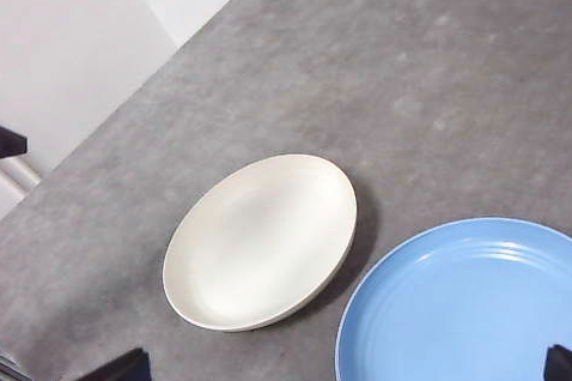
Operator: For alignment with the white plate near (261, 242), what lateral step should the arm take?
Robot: left 3.3 in
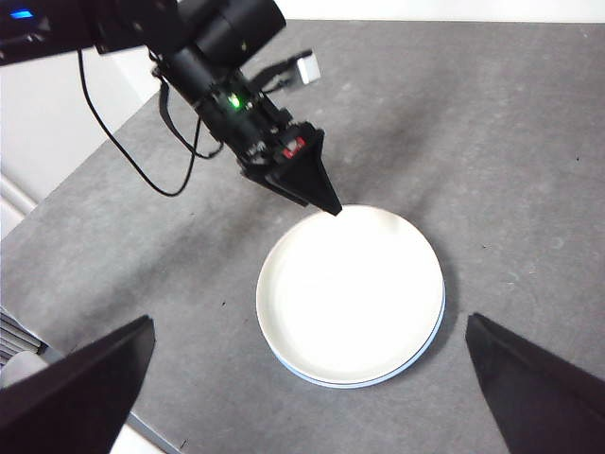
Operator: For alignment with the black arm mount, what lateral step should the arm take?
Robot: left 3.3 in
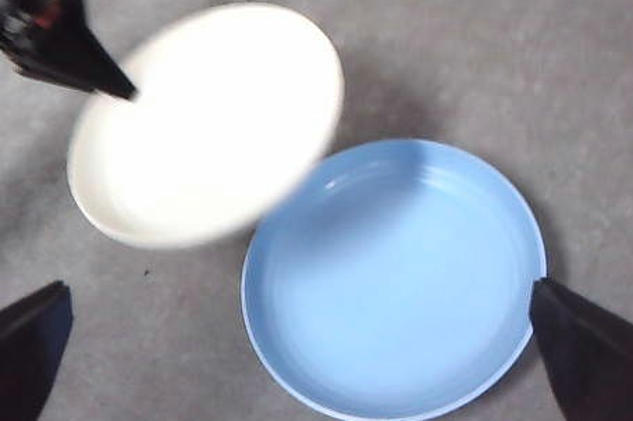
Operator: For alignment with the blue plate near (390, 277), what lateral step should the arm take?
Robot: right 2.4 in
